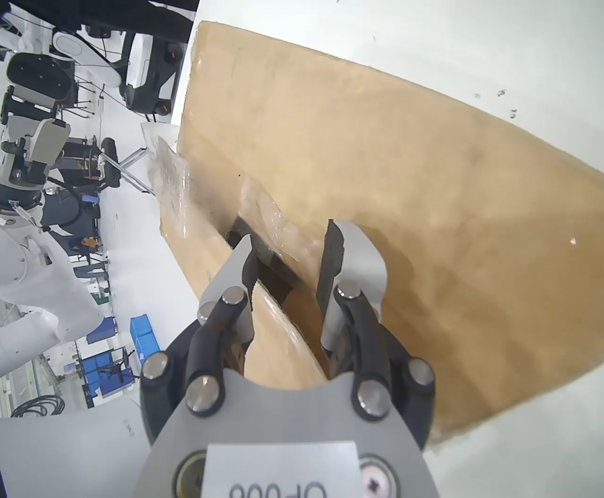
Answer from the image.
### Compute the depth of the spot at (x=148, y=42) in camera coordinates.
1497 mm, roughly.

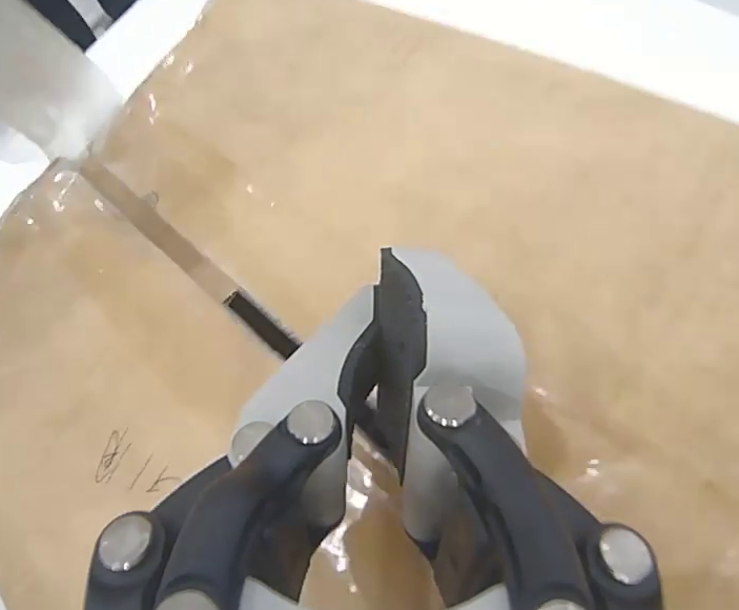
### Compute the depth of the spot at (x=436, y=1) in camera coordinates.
402 mm, roughly.

